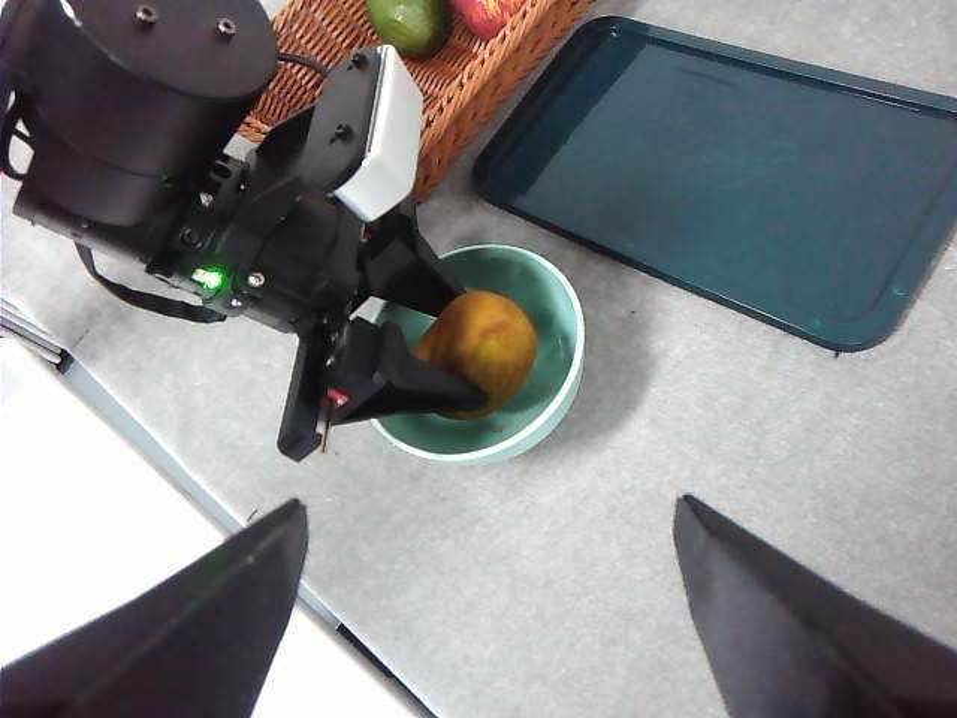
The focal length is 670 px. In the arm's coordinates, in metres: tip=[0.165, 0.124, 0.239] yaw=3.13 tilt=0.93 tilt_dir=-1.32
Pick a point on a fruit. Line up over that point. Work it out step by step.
Fruit: at (480, 347)
Going straight down, the gripper lands at: (648, 652)
Error right in the picture ≈ -0.054 m
Error up in the picture ≈ 0.123 m
Picture right, in the arm's axes = (cos(yaw), sin(yaw)) = (cos(3.13), sin(3.13)) = (-1.000, 0.012)
Picture up, in the arm's axes = (-sin(yaw), cos(yaw)) = (-0.012, -1.000)
Move = error right * picture right + error up * picture up = -0.054 * (-1.000, 0.012) + 0.123 * (-0.012, -1.000) = (0.053, -0.124) m
Target = tip + move = (0.165, 0.124) + (0.053, -0.124) = (0.218, 0.000) m
Distance to move = sqrt(0.053^2 + (-0.124)^2) = 0.135 m
Already lined up (within 0.02 m)? 0.135 >= 0.02, so no
